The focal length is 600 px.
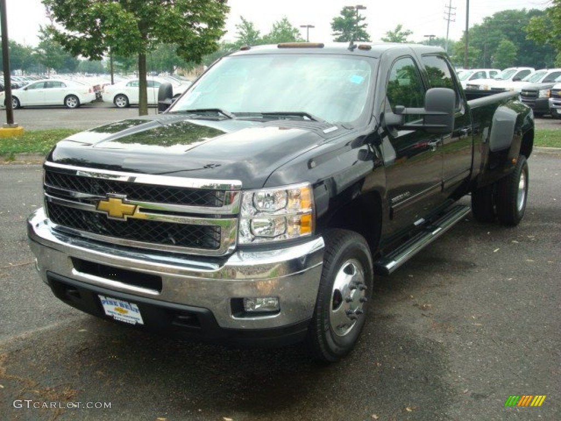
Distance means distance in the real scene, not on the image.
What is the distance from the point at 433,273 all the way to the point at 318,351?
2.31m

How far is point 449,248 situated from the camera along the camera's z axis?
6195 mm

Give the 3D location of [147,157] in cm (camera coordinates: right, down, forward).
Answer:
(-71, -28, 319)

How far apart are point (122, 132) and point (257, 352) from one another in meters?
1.63

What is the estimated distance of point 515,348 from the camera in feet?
12.7

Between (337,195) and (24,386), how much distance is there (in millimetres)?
2065

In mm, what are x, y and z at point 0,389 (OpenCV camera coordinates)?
(-1565, 999, 3361)

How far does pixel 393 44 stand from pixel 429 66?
529 millimetres

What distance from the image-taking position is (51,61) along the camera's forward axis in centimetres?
6106

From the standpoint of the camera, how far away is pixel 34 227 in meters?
3.68

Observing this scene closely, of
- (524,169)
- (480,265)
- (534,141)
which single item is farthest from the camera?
(534,141)

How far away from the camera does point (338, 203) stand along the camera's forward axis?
3430 mm

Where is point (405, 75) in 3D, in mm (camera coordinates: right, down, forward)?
(981, -1059, 4738)

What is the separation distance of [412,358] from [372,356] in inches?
9.6

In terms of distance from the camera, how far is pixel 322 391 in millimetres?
3377

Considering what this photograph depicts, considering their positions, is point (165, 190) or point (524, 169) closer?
point (165, 190)

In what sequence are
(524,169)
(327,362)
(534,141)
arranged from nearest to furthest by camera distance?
(327,362)
(524,169)
(534,141)

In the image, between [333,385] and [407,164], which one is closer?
[333,385]

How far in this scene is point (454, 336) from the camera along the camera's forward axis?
4.07 m

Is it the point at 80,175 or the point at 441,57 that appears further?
the point at 441,57

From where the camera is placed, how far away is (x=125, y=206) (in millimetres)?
3162

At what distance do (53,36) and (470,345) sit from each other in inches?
597

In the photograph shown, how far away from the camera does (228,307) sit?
3012mm
